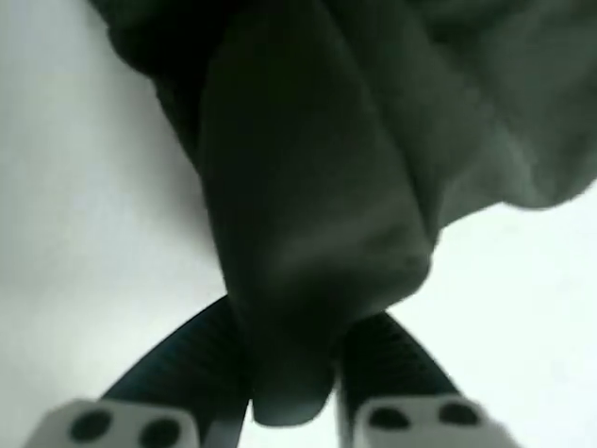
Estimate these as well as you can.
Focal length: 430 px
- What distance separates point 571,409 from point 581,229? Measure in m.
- 0.072 metres
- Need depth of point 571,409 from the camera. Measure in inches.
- 5.8 inches
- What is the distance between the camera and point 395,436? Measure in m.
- 0.071 metres
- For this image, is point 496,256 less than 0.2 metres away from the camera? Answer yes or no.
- yes
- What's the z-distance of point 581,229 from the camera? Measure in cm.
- 11.5 centimetres
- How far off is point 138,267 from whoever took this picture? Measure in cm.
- 12.4 centimetres
